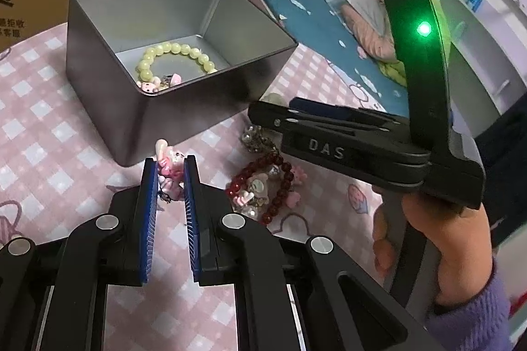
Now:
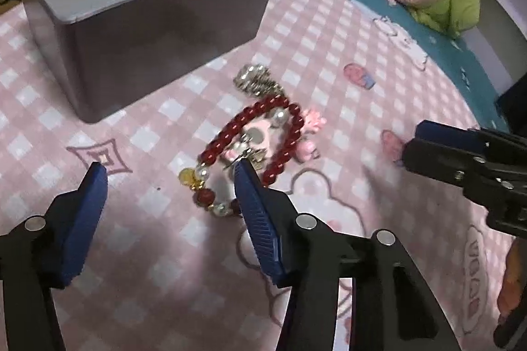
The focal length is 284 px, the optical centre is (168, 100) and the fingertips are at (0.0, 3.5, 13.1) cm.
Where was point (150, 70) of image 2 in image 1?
[179, 126]
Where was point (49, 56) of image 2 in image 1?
[83, 95]
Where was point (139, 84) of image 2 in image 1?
[170, 137]
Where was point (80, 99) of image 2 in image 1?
[124, 145]
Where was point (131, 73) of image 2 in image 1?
[165, 127]
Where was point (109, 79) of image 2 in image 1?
[149, 131]
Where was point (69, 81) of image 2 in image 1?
[121, 130]
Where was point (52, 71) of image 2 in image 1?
[87, 111]
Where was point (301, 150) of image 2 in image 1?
[289, 199]
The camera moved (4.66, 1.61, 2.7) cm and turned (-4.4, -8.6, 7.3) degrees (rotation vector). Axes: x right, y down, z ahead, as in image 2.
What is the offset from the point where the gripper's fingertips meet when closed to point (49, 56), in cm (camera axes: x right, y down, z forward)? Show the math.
Match in image 1: (83, 95)
Lens distortion: too large to triangulate
Depth: about 14.4 cm
Right of the camera: about -6.5 cm
Down from the camera: about -2.4 cm
From the fingertips = (right, down, depth) - fingertips = (-6.5, -2.4, 14.4) - (0.0, 3.5, 13.1) = (-6.5, -5.9, 1.3) cm
If I closed now, would that point be between the fingertips? no
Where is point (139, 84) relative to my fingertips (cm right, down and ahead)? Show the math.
Match in image 1: (170, 137)
Lens distortion: small
Corrected for the turn = (170, 137) rotated by (4.4, 8.6, -7.3) degrees = (216, 112)
Disparity in x = 216 - 139 = 77 px
Pixels from centre = 216 - 168 = 48 px
Depth = (focal length * move right - pixels from centre * move ahead) / disparity = (284 * 4.66 - 48 * 2.7) / 77 = (1323.44 - 129.6) / 77 = 1193.84 / 77 = 15.5 cm
Right of the camera = (x - centre x) * depth / focal length = (139 - 168) * 15.5 / 284 = -1.6 cm
Down from the camera = (y - centre y) * depth / focal length = (84 - 100) * 15.5 / 284 = -0.9 cm
From the fingertips = (right, down, depth) - fingertips = (-1.6, -0.9, 15.5) - (0.0, 3.5, 13.1) = (-1.6, -4.4, 2.4) cm
If I closed now, would that point be between the fingertips? no
